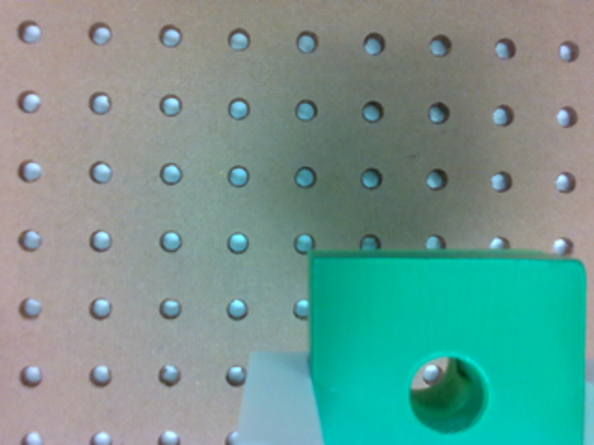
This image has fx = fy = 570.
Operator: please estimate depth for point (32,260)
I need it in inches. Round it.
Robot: 8
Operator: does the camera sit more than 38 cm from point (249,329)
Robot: no
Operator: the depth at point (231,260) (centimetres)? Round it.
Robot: 22
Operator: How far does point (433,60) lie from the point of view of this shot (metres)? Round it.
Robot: 0.22
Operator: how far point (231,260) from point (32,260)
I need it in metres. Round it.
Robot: 0.07
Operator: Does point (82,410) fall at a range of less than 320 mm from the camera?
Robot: yes
